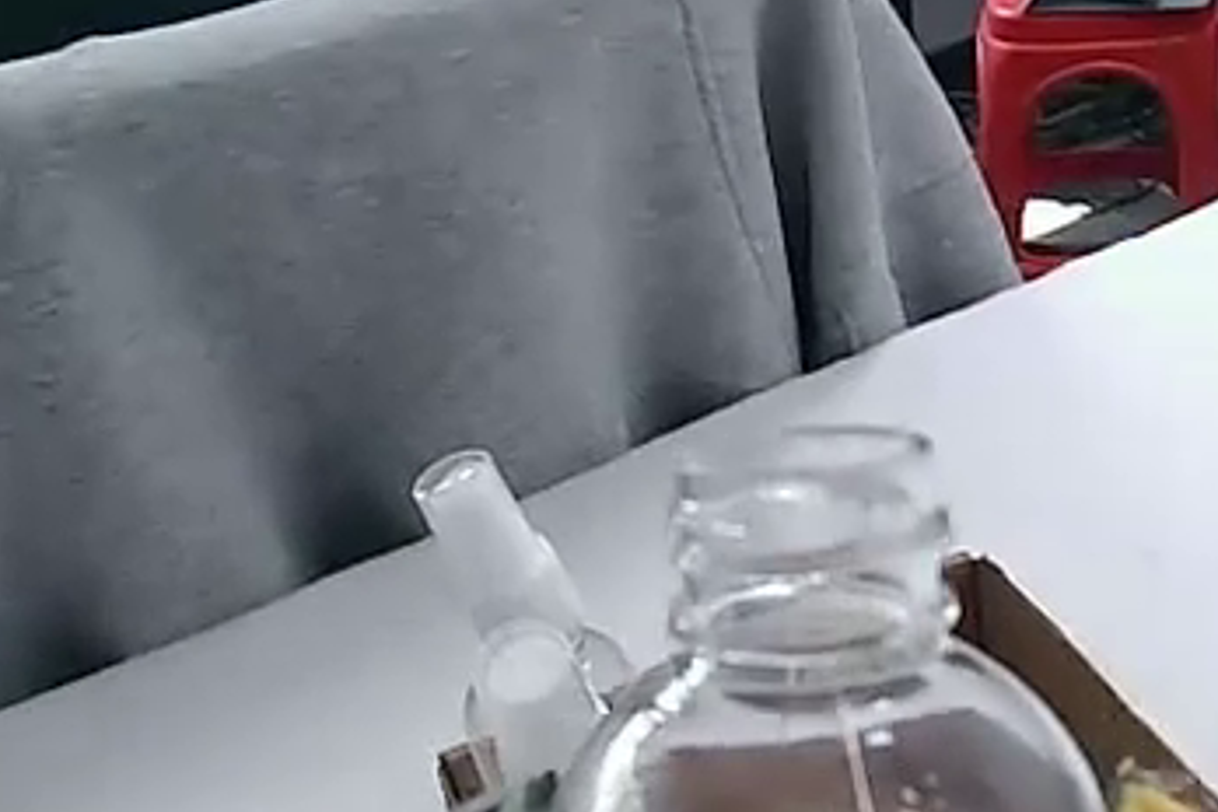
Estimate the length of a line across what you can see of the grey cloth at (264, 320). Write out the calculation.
Physical size ≈ 18.9 cm
Endpoints: (152, 33), (357, 558)
Size in pixels = √((357 − 152)² + (558 − 33)²) = 564 px
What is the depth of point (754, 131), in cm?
56.2
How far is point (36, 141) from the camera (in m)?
0.431
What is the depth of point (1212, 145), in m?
1.688
